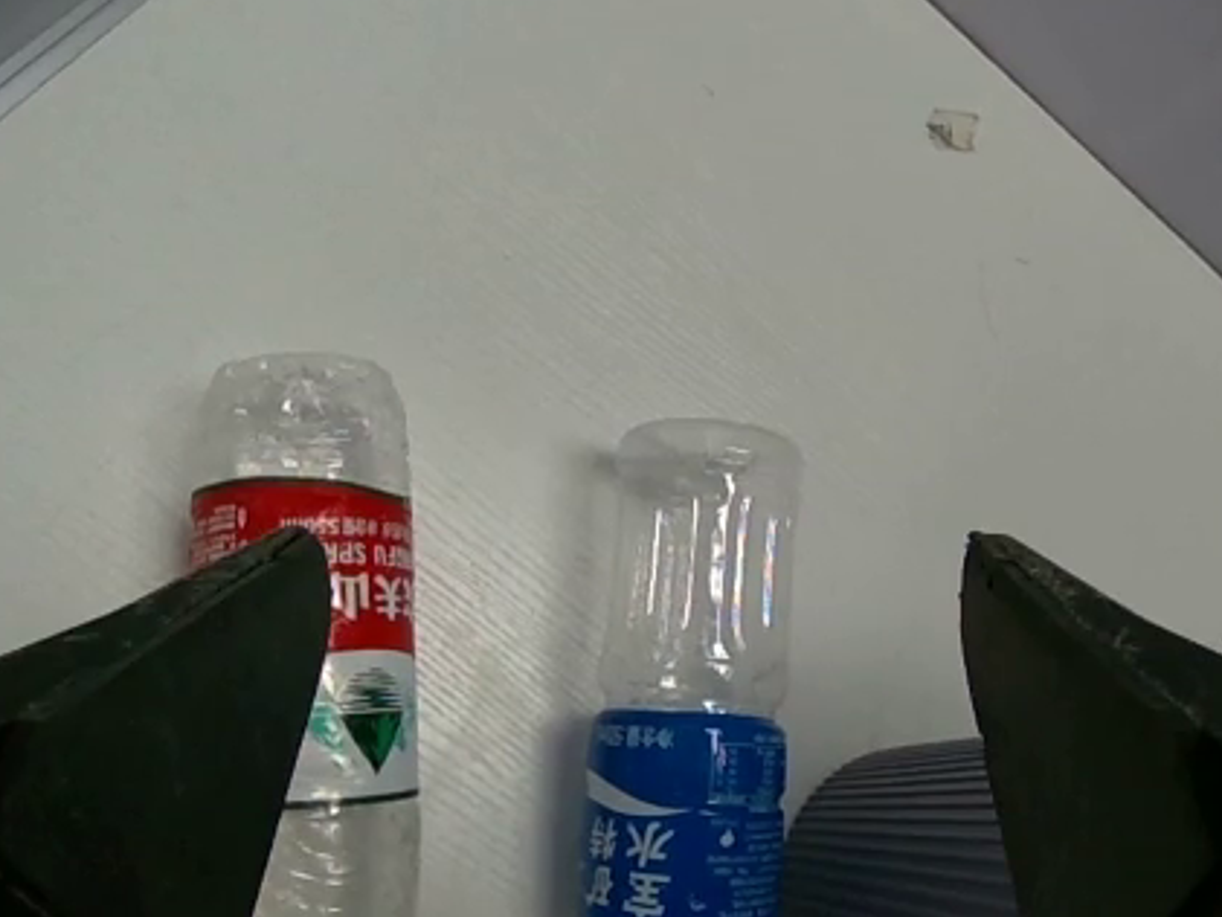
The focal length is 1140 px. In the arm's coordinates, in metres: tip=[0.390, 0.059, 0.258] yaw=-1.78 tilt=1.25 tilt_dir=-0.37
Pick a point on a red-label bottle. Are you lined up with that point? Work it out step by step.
Red-label bottle: at (372, 695)
Going straight down, the gripper lands at: (374, 691)
Error right in the picture: about 0.000 m
Error up in the picture: about -0.001 m
Picture right, in the arm's axes = (cos(yaw), sin(yaw)) = (cos(-1.78), sin(-1.78)) = (-0.208, -0.978)
Picture up, in the arm's axes = (-sin(yaw), cos(yaw)) = (0.978, -0.208)
Move = error right * picture right + error up * picture up = 0.000 * (-0.208, -0.978) + (-0.001) * (0.978, -0.208) = (-0.001, 0.000) m
New position = tip + move = (0.390, 0.059) + (-0.001, 0.000) = (0.389, 0.059) m
Length of the move = sqrt((-0.001)^2 + 0.000^2) = 0.001 m
Lined up (within 0.02 m)? 0.001 < 0.02, so yes
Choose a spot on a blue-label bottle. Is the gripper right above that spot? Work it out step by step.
Blue-label bottle: at (698, 709)
Going straight down, the gripper lands at: (374, 691)
Error right in the picture: about 0.098 m
Error up in the picture: about -0.001 m
Picture right, in the arm's axes = (cos(yaw), sin(yaw)) = (cos(-1.78), sin(-1.78)) = (-0.208, -0.978)
Picture up, in the arm's axes = (-sin(yaw), cos(yaw)) = (0.978, -0.208)
Move = error right * picture right + error up * picture up = 0.098 * (-0.208, -0.978) + (-0.001) * (0.978, -0.208) = (-0.021, -0.096) m
New position = tip + move = (0.390, 0.059) + (-0.021, -0.096) = (0.369, -0.037) m
Length of the move = sqrt((-0.021)^2 + (-0.096)^2) = 0.098 m
Lined up (within 0.02 m)? 0.098 >= 0.02, so no
